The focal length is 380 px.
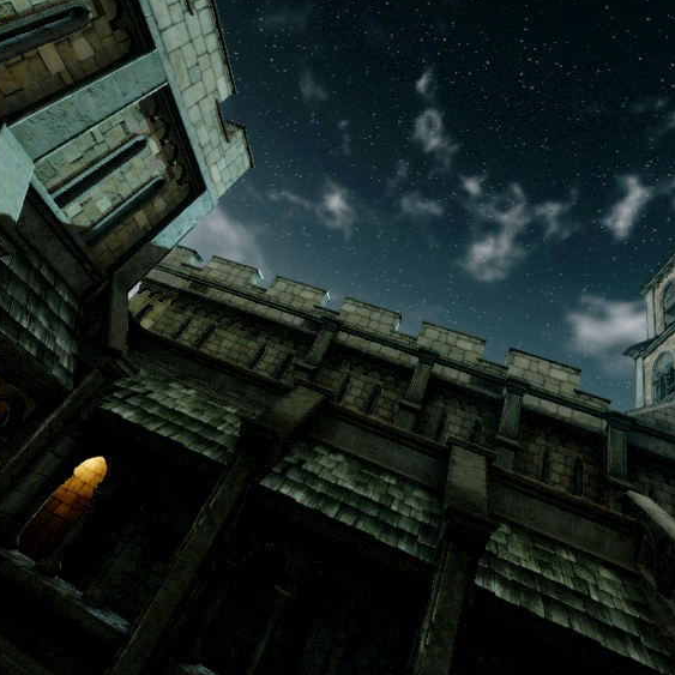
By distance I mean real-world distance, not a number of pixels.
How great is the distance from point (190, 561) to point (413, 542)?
3.29m

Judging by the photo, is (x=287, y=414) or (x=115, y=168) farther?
(x=115, y=168)

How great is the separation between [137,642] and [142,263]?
7091 millimetres

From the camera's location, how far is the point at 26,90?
241 inches

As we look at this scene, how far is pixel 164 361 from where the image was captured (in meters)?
9.59

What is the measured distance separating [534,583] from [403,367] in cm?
729

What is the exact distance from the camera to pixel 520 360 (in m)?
12.5

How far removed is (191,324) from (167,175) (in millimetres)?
6270

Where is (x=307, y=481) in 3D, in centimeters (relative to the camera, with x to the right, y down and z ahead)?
(-52, 250, 685)

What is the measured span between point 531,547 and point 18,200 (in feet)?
31.8

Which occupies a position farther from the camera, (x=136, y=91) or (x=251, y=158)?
(x=251, y=158)

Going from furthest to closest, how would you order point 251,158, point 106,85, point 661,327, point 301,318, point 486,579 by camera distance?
1. point 661,327
2. point 301,318
3. point 251,158
4. point 106,85
5. point 486,579

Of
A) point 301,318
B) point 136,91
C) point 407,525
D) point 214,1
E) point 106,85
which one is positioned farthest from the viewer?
point 301,318

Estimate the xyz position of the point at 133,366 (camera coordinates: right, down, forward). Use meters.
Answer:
(-3.92, 0.54, 7.57)

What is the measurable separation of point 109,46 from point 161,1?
1.45 m

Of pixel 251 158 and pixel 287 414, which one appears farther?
pixel 251 158

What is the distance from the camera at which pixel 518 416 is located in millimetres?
11282

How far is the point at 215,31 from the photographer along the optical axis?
8.71 m

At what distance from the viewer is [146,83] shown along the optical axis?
7602mm

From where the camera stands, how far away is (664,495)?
10159 millimetres

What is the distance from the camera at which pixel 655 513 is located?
20.9ft

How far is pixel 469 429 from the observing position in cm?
1146

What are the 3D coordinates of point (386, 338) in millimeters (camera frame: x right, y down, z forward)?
(1685, 23, 13031)
